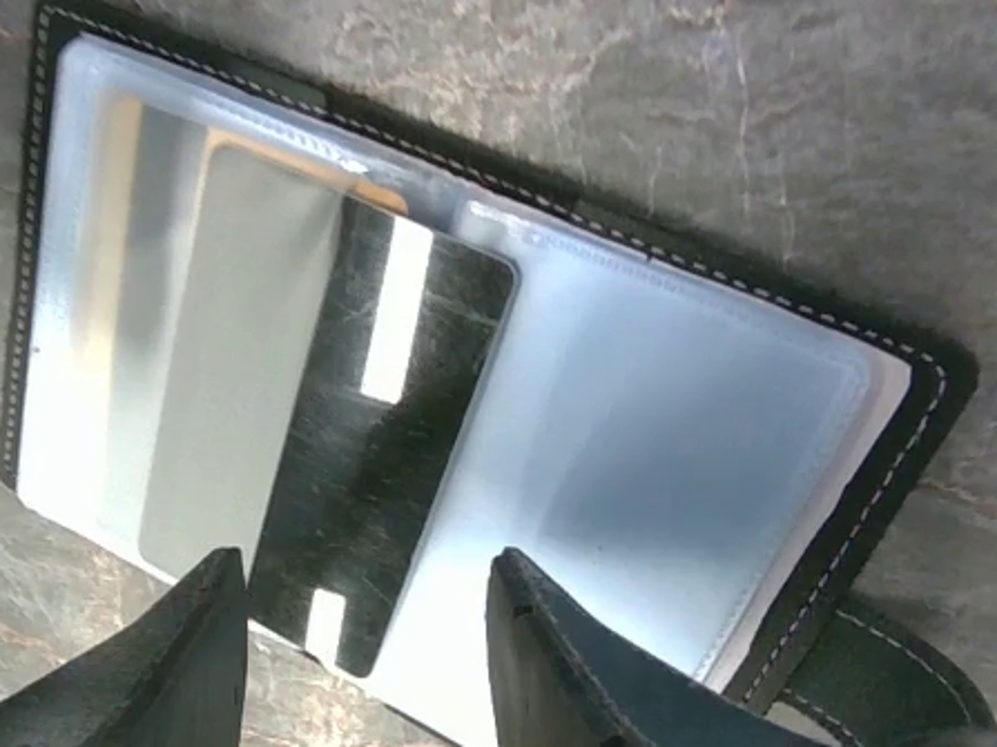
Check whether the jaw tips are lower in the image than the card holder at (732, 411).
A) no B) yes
B
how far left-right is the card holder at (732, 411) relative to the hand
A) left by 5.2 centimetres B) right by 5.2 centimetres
B
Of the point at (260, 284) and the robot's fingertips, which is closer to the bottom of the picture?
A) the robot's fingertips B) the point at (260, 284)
A
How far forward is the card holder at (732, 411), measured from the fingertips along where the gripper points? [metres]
0.010 metres
